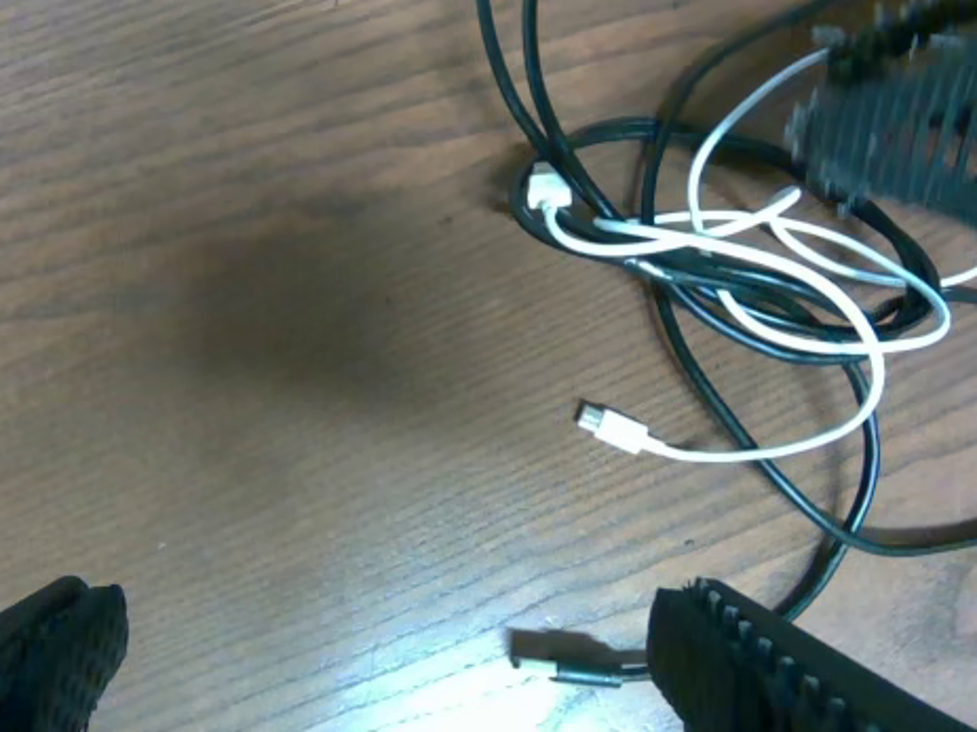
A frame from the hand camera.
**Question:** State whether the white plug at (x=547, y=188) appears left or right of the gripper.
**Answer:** right

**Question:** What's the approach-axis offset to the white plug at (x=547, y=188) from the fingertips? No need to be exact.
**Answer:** 18 cm

